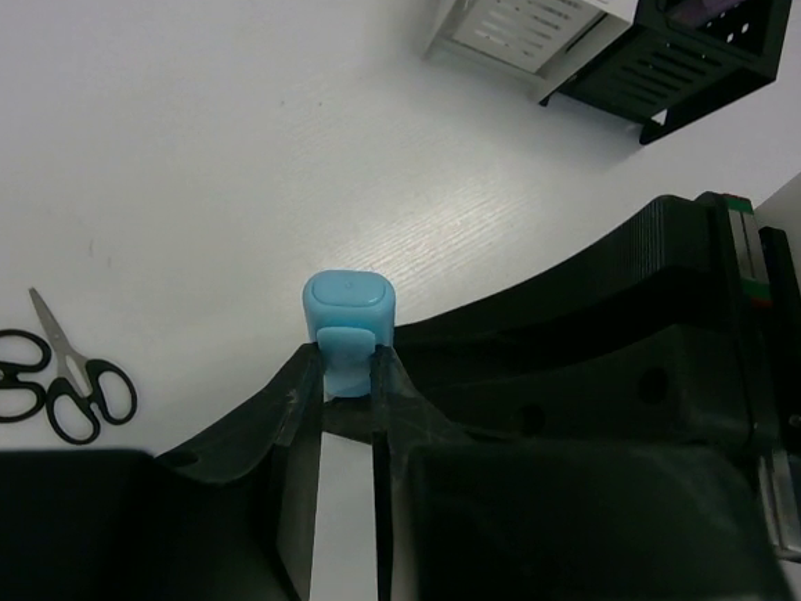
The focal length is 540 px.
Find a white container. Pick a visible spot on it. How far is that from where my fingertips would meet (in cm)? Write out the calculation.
Where the fingertips would meet: pixel (346, 356), depth: about 14.9 cm
White container: pixel (534, 15), depth: about 36.9 cm
Forward = object depth - fingertip depth = 36.9 - 14.9 = 22.0 cm
Right of the fingertips: about 12.1 cm
Down from the fingertips: about -21.0 cm
Total distance = sqrt(forward^2 + right^2 + down^2) = sqrt(22.0^2 + 12.1^2 + (-21.0)^2) = 32.7 cm
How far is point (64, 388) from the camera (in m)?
0.378
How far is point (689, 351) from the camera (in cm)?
10.1
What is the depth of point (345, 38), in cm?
43.8
